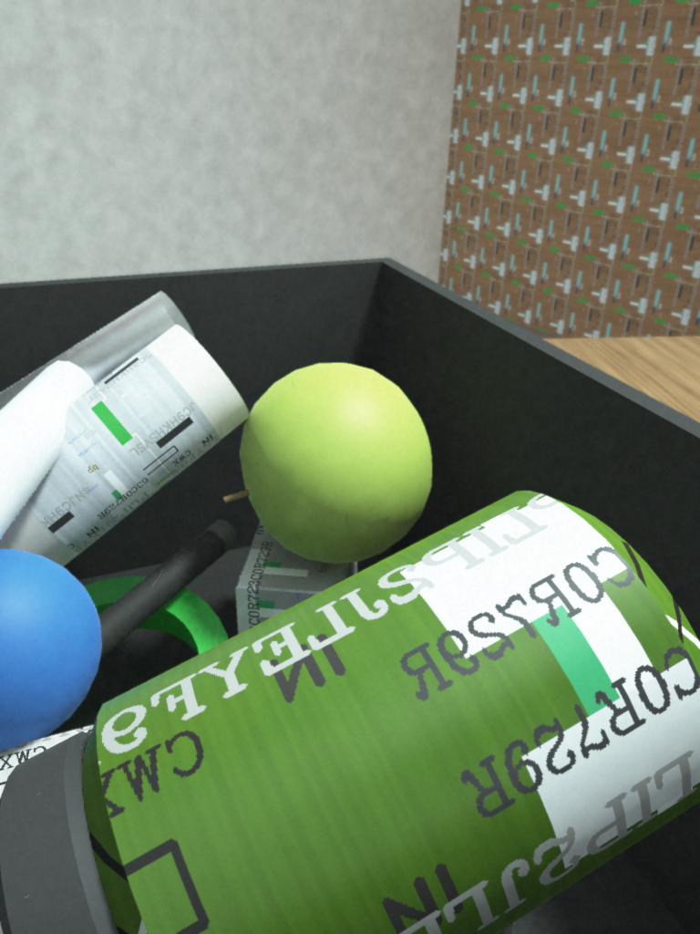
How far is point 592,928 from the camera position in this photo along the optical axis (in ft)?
0.837

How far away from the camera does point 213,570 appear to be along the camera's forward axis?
0.430m

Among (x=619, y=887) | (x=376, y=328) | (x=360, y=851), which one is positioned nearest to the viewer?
(x=360, y=851)

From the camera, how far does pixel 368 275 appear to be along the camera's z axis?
0.401m

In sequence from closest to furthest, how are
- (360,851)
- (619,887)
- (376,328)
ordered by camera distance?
(360,851) < (619,887) < (376,328)

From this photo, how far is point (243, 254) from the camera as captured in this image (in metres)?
2.841

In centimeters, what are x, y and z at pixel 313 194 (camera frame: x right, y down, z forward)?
(-14.3, -108.3, 294.3)

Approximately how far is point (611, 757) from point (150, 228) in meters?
2.697

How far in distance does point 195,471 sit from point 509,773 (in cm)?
32.4

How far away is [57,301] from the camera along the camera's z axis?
348 mm

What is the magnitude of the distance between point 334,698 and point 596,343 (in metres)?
0.771

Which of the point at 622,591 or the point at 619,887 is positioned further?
the point at 619,887

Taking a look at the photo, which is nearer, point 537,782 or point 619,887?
point 537,782

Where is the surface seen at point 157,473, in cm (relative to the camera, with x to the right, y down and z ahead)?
(-7.1, 0.3, 27.4)

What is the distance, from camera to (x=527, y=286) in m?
3.207

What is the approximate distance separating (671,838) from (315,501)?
169 millimetres

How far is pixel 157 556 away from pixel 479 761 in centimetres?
34.3

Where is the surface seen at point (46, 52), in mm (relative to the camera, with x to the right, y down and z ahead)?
(-886, -1208, 2156)

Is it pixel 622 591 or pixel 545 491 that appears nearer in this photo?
pixel 622 591

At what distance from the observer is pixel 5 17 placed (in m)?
2.060

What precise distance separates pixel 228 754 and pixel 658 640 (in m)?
0.072

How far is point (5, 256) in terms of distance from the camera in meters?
2.297

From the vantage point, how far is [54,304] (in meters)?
0.348
